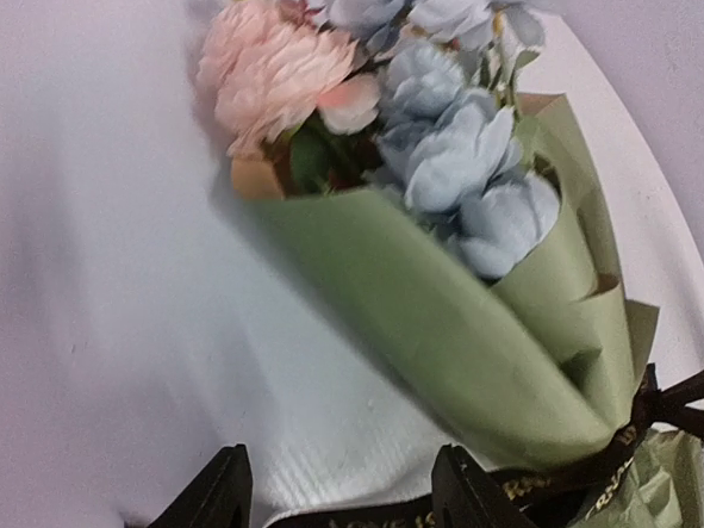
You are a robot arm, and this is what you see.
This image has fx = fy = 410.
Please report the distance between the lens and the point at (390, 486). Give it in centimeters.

~17.4 cm

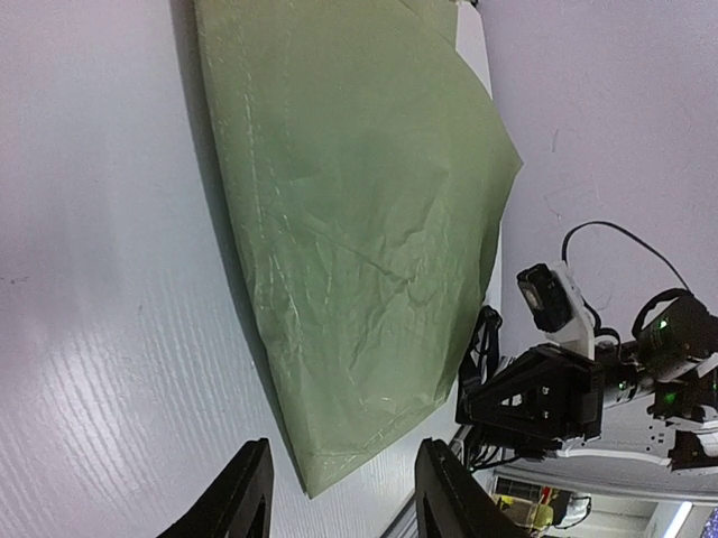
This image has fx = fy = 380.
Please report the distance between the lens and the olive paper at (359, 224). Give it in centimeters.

~20.8 cm

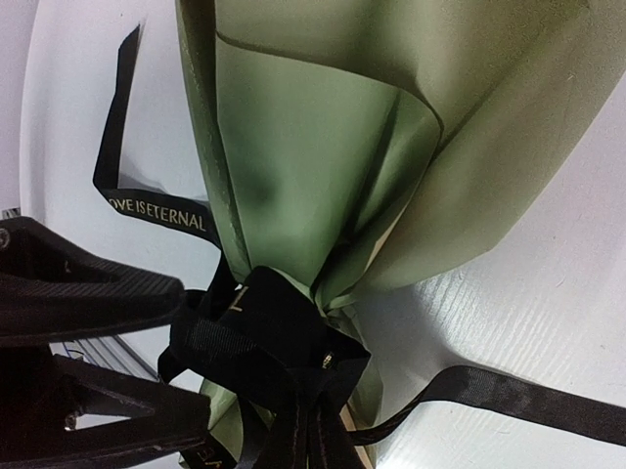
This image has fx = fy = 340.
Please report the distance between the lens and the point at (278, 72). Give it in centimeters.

~7.5 cm

